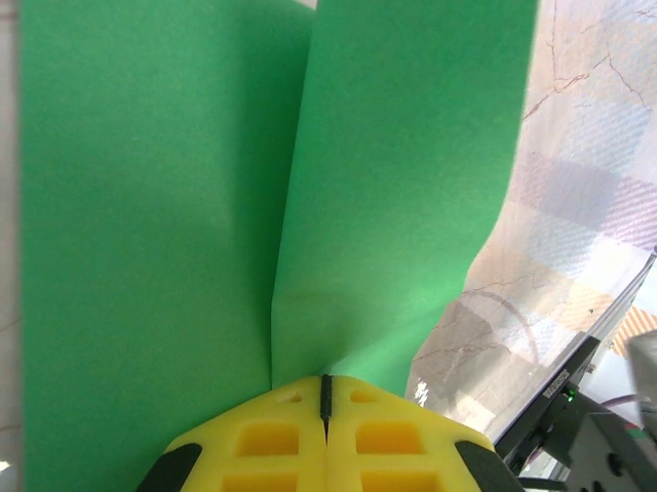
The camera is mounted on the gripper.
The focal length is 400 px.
1. Measure how far the green paper at pixel x=160, y=105 is from the gripper's fingertips. Spell it out.
seven centimetres
